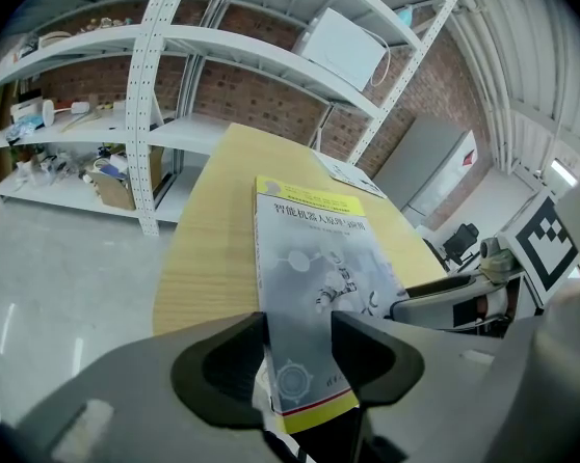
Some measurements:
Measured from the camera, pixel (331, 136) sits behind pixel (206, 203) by 104.9 cm.
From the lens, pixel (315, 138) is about 110.9 cm away.
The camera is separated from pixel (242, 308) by 11.3 cm.
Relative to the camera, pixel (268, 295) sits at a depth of 10.8 cm.
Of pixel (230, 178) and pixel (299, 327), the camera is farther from pixel (230, 178).
